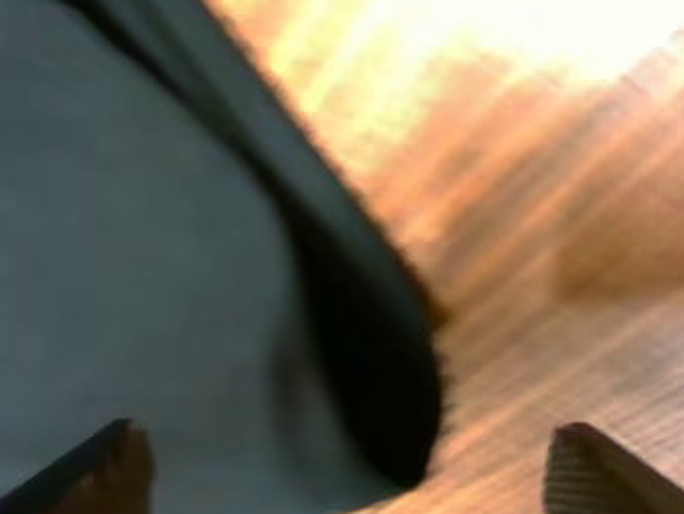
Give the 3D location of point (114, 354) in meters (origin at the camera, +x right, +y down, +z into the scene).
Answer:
(-0.061, 0.026, 0.178)

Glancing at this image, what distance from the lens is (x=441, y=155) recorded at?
4.39 inches

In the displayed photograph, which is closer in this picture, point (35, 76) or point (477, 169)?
point (477, 169)

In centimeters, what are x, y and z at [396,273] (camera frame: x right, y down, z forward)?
(1.1, 0.3, 12.6)

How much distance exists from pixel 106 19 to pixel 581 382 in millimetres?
117

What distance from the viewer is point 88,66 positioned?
5.57 inches

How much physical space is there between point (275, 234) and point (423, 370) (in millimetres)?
41

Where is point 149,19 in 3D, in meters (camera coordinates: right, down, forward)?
(-0.038, -0.047, 0.128)

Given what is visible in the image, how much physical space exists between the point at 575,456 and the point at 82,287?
13.2 centimetres

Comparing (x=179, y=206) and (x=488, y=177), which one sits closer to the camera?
(x=488, y=177)

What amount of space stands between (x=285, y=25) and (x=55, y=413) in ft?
0.481

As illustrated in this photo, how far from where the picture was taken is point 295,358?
0.484 ft

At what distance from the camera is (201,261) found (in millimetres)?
149

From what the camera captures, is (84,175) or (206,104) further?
(84,175)

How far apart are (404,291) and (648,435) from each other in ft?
0.162

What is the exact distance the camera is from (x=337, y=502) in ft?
0.529

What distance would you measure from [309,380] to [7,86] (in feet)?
0.330

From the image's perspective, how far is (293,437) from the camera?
159 mm

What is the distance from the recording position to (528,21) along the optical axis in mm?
96

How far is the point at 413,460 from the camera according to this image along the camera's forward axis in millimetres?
144

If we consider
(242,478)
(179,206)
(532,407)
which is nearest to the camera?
(532,407)

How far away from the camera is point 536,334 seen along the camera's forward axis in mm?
117

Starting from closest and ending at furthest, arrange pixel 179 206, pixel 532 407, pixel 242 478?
pixel 532 407, pixel 179 206, pixel 242 478
